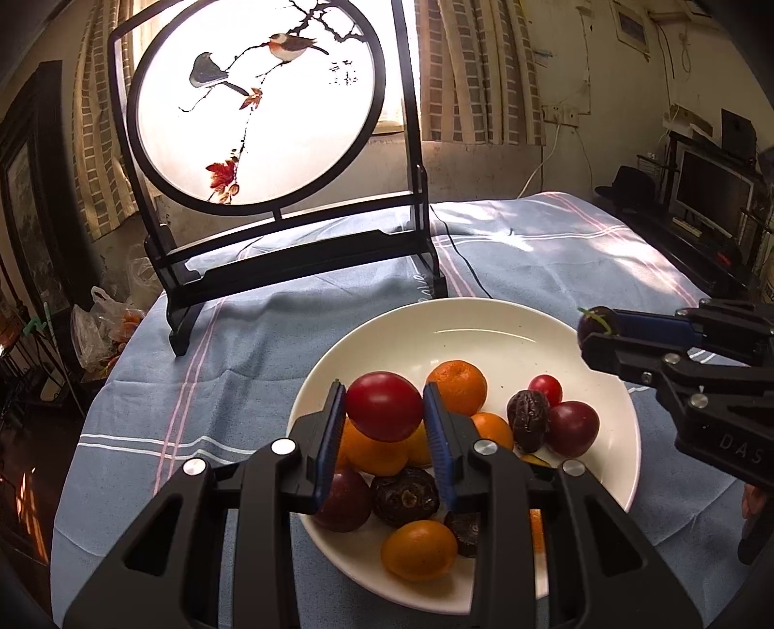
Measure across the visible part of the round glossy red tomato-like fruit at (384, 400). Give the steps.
Physical size ≈ 2.8 cm
Edge pixels: (384, 371), (384, 441)
Size in pixels = 441 - 371 = 70 px
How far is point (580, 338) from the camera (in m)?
0.12
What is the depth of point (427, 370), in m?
0.25
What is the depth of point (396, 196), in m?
0.33
